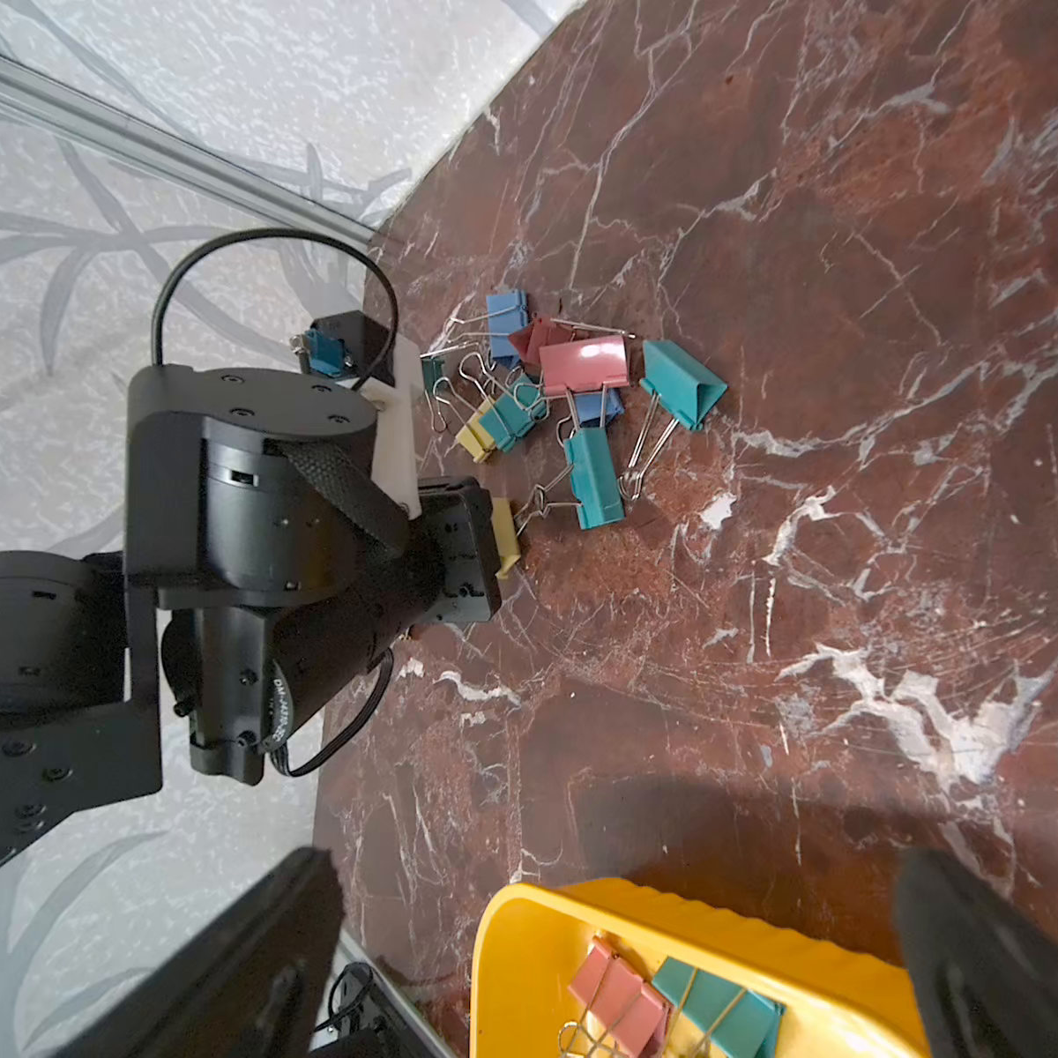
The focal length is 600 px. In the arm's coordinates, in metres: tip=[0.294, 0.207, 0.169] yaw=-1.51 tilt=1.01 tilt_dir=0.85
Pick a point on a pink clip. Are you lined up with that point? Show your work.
Pink clip: pixel (577, 365)
Where the gripper would land if lowered straight down: (976, 757)
Error right in the image ≈ -0.179 m
Error up in the image ≈ 0.182 m
Image right, in the arm's axes = (cos(yaw), sin(yaw)) = (cos(-1.51), sin(-1.51)) = (0.061, -0.998)
Image up, in the arm's axes = (-sin(yaw), cos(yaw)) = (0.998, 0.061)
Move = error right * image right + error up * image up = -0.179 * (0.061, -0.998) + 0.182 * (0.998, 0.061) = (0.171, 0.190) m
New position = tip + move = (0.294, 0.207) + (0.171, 0.190) = (0.465, 0.397) m
Distance to move = sqrt(0.171^2 + 0.190^2) = 0.256 m
Lined up (within 0.02 m)? 0.256 >= 0.02, so no
